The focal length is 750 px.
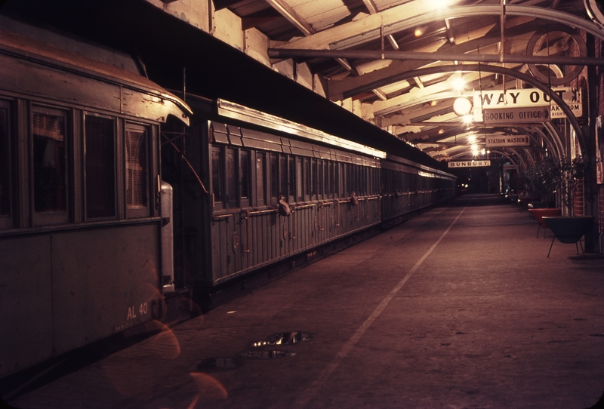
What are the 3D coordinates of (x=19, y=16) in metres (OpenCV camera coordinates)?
(-2.43, -1.62, 6.48)

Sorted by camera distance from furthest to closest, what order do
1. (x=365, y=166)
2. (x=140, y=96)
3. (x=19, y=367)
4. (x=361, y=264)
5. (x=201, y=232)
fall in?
(x=365, y=166), (x=361, y=264), (x=201, y=232), (x=140, y=96), (x=19, y=367)

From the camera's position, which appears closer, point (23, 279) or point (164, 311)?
point (23, 279)

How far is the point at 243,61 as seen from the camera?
44.9 feet

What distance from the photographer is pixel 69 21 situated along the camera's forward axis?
8.65 metres

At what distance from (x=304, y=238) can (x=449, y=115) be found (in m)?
21.2

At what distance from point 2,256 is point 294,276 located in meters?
8.91

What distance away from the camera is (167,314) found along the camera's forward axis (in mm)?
8531

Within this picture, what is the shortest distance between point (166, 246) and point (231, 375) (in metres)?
2.46

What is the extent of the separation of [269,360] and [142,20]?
17.7ft

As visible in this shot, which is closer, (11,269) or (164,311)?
(11,269)

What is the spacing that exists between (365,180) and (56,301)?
776 inches

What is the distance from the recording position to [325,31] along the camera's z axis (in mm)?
14477

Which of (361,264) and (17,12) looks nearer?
(17,12)

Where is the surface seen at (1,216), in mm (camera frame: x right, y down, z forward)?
(-2117, 83, 5316)

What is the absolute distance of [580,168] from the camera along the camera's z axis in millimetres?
16547

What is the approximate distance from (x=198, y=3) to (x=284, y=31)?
367 centimetres

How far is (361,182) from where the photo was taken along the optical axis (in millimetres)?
24078

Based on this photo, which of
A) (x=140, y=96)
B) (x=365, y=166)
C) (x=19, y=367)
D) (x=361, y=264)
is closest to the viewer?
(x=19, y=367)

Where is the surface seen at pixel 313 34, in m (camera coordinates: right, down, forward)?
(0.23, -3.28, 14.52)

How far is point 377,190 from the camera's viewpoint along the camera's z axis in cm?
2759

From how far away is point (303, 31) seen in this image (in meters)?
14.2

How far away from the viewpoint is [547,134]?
33.9 metres
